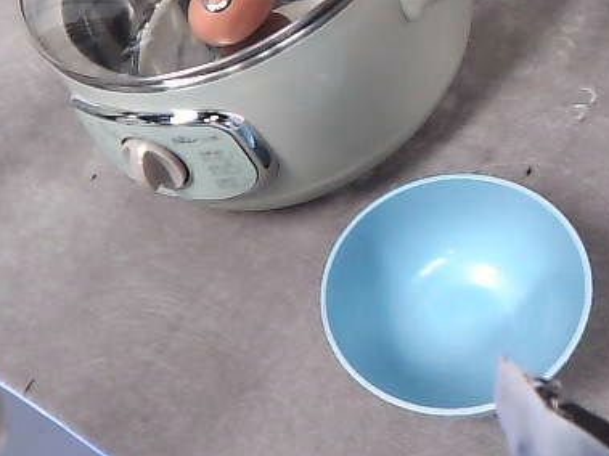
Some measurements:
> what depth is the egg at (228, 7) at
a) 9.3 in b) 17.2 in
b) 17.2 in
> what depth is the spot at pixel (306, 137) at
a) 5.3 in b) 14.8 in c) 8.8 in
b) 14.8 in
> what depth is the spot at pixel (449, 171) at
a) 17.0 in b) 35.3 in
a) 17.0 in
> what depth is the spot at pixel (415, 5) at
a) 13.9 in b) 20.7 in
a) 13.9 in
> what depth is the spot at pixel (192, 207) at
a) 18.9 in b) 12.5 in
a) 18.9 in
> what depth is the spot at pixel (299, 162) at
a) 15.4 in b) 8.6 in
a) 15.4 in
